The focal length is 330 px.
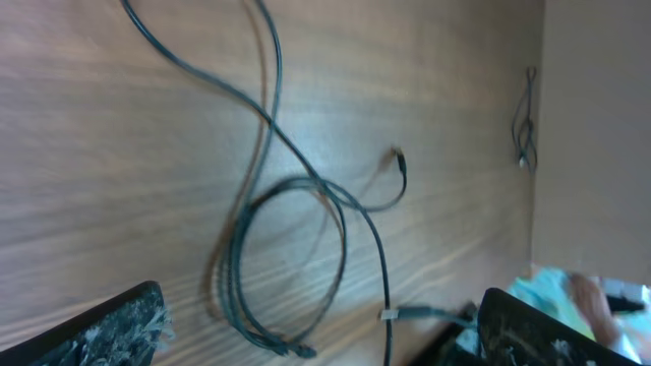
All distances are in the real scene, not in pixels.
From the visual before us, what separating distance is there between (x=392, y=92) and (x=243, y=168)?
20.3cm

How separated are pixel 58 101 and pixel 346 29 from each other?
0.234 metres

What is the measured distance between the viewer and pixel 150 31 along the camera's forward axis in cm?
19.4

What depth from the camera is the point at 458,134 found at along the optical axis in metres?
0.491

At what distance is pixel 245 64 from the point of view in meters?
0.239

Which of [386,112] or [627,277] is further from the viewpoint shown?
[627,277]

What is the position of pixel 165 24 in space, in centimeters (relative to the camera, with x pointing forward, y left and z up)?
(19.9, 9.8, 9.7)

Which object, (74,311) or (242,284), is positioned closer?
(74,311)

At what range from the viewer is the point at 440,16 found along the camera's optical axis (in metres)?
0.430

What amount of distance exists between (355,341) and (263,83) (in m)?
0.280

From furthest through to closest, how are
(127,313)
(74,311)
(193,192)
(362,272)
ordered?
1. (362,272)
2. (193,192)
3. (74,311)
4. (127,313)

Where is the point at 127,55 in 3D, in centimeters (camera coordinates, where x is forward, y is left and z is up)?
(18.6, 11.3, 7.3)

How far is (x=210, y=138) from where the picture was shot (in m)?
0.224

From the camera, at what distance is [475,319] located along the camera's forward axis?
566 mm

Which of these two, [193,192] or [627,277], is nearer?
[193,192]

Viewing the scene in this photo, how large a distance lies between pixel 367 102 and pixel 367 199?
0.101 meters

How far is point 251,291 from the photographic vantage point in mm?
257

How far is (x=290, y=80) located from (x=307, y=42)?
0.039 m

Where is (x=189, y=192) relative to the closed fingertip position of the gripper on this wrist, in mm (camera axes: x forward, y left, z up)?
(123, 89, 28)

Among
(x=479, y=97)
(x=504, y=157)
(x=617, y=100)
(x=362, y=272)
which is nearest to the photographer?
(x=362, y=272)

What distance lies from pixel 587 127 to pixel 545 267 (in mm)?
359

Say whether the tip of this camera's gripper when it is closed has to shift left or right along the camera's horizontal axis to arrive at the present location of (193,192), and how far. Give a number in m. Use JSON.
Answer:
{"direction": "left", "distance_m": 0.087}

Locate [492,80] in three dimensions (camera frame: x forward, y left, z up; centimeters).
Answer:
(57.1, -29.0, 17.9)

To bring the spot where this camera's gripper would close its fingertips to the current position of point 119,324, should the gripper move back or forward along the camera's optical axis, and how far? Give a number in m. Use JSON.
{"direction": "back", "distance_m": 0.021}

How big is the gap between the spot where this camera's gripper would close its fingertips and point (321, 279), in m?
0.224

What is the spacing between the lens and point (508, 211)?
686 millimetres

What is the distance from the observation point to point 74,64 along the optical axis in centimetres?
17.0
